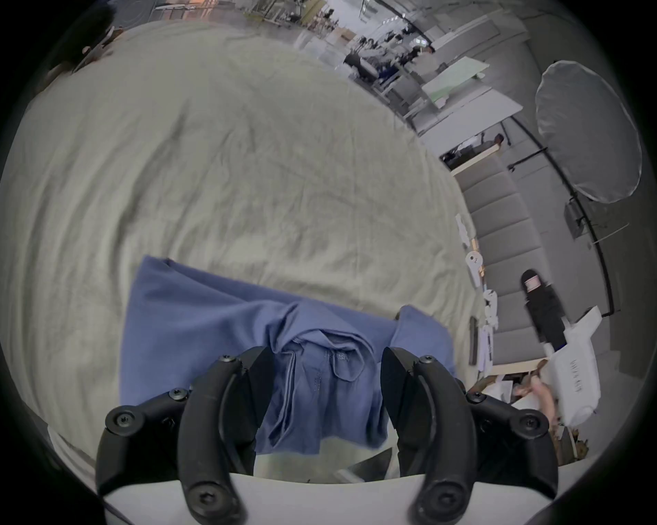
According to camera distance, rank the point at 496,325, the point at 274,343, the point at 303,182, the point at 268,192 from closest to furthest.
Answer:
the point at 274,343 < the point at 268,192 < the point at 303,182 < the point at 496,325

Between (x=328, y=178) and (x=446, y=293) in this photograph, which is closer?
(x=328, y=178)

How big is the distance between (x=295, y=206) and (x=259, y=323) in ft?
0.46

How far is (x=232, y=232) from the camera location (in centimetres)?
17.3

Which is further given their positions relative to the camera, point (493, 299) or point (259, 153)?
point (493, 299)

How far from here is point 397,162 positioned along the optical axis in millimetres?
480

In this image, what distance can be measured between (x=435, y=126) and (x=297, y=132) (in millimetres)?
3579

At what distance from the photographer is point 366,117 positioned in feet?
1.58

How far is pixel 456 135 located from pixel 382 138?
2.70 m

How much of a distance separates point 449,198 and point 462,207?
0.20 metres

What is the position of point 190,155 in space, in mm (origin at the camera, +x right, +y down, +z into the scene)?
(-151, -118, 160)

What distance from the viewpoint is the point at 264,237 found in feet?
0.63

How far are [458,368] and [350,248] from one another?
1.454ft

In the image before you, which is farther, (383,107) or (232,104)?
(383,107)

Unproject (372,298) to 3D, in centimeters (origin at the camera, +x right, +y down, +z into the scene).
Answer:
(5.9, 4.8, 25.8)

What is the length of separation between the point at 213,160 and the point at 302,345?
21.7cm

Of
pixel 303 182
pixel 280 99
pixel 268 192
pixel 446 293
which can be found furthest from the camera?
pixel 446 293

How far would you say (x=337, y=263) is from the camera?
23.9 centimetres

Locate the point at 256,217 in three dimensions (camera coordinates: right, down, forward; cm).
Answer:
(-7.5, -4.6, 19.2)

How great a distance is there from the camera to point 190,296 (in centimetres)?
13.3

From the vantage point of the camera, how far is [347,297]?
0.23 m

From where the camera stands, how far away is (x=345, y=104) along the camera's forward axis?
0.43m

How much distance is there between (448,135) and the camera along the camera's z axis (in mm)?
2160
